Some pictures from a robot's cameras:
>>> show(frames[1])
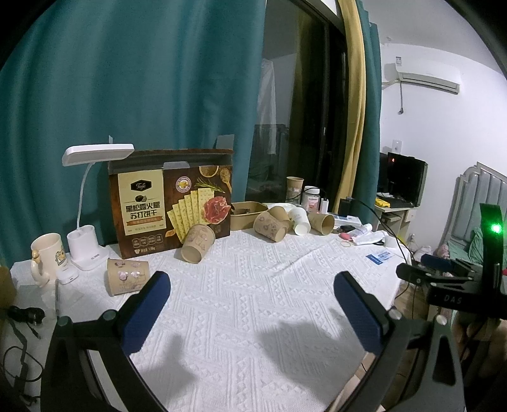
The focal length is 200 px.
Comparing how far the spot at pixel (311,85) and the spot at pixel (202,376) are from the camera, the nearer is the spot at pixel (202,376).
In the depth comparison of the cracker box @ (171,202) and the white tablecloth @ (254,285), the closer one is the white tablecloth.
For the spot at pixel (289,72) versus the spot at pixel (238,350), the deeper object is the spot at pixel (289,72).
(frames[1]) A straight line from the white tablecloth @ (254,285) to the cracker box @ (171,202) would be 279 mm long.
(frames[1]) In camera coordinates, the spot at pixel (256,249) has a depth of 539 mm.
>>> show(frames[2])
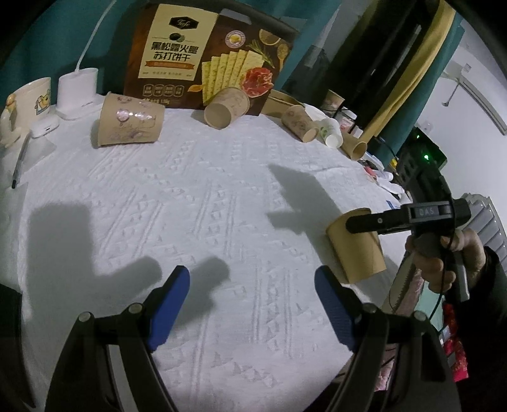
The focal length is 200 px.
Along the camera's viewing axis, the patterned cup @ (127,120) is 180 mm out.
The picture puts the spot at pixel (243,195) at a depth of 245 mm.
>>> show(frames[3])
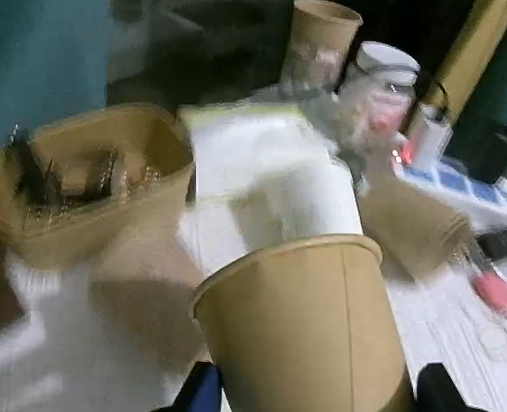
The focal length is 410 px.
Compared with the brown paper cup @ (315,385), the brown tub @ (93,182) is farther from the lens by 216 mm.
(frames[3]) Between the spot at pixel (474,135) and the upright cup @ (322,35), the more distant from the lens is the spot at pixel (474,135).
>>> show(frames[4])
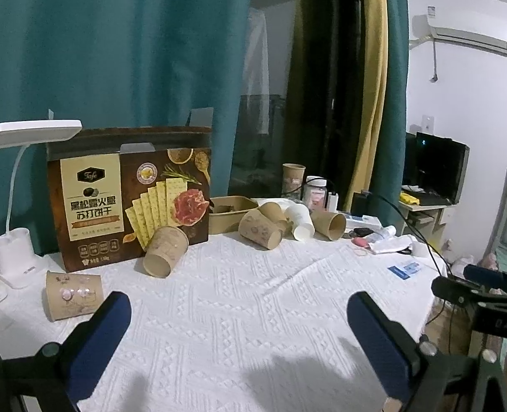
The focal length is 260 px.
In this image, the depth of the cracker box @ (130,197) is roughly 445 mm.
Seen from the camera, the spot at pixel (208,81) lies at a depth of 569 mm.
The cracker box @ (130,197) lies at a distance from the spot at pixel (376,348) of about 464 mm.
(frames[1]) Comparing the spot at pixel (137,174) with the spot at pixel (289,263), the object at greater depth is the spot at pixel (289,263).
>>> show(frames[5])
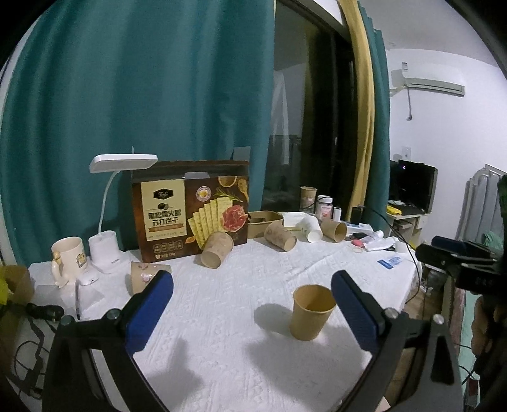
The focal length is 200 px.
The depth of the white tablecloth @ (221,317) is 321 mm.
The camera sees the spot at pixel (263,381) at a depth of 196 mm.
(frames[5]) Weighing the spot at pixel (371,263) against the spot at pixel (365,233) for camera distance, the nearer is the spot at pixel (371,263).
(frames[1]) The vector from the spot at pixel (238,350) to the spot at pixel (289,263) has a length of 277 mm.
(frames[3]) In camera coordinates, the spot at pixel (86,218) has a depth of 267 mm.
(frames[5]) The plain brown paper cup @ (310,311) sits 242 mm from the camera.
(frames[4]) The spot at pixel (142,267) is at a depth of 457 mm.
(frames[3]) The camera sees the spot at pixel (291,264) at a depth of 116 mm.
